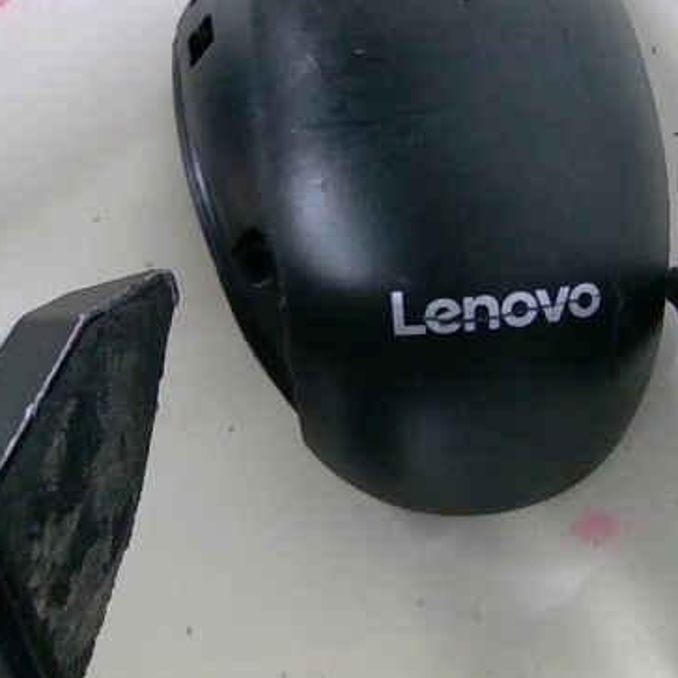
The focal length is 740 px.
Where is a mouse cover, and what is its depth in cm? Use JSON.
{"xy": [443, 142], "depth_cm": 9.5}
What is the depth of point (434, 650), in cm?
11.3
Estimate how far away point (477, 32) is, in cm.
10.0
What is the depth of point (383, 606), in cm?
11.7
